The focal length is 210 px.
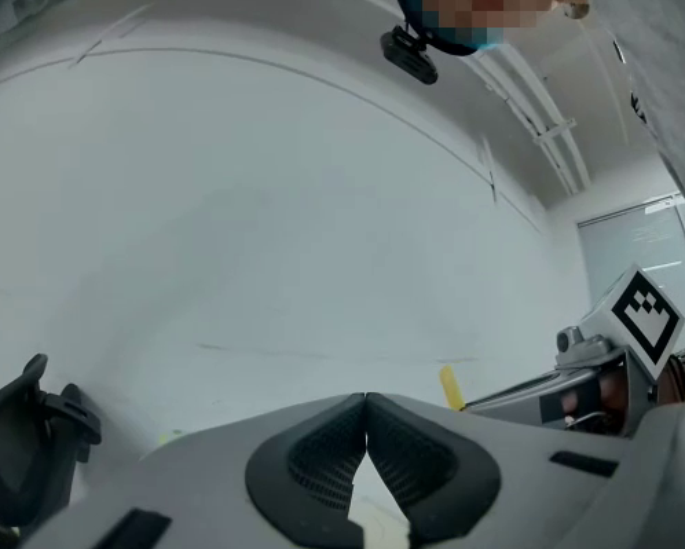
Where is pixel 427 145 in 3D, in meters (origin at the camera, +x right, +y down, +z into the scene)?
(0.418, -0.679, 0.941)

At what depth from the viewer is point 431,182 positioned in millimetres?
875

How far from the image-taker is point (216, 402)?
41.4 centimetres

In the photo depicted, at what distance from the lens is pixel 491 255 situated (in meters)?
0.963

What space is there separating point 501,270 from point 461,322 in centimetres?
50.4

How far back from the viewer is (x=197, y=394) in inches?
15.83

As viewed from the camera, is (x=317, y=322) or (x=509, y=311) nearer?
(x=317, y=322)

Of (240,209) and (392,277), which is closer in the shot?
(240,209)

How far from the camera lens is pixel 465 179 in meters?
1.016

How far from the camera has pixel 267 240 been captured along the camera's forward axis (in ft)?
1.810

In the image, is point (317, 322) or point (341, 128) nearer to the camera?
point (317, 322)

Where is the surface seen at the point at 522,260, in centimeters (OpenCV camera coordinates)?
(121.7, -12.2, 112.8)

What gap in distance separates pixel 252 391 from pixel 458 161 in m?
1.429

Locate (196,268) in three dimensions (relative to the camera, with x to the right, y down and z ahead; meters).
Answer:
(-0.362, -0.020, 0.467)

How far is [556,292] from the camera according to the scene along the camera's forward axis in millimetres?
1402

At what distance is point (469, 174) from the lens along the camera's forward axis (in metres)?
1.056

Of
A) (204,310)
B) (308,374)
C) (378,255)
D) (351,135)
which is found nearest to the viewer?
(204,310)

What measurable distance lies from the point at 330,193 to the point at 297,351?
489mm

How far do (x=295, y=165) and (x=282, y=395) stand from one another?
67.0cm

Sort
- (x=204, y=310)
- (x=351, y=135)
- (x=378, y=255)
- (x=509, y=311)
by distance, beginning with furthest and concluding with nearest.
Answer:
(x=509, y=311)
(x=351, y=135)
(x=378, y=255)
(x=204, y=310)

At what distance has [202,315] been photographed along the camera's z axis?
17.78 inches

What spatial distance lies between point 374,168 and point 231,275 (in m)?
0.625

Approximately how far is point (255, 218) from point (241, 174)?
0.488ft
